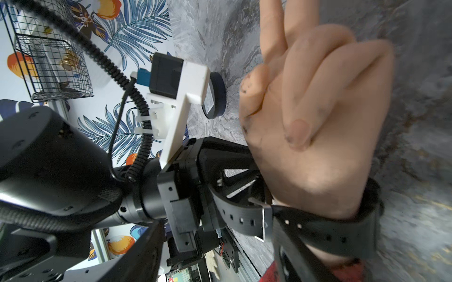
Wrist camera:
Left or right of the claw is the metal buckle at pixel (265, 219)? right
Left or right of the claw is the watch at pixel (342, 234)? right
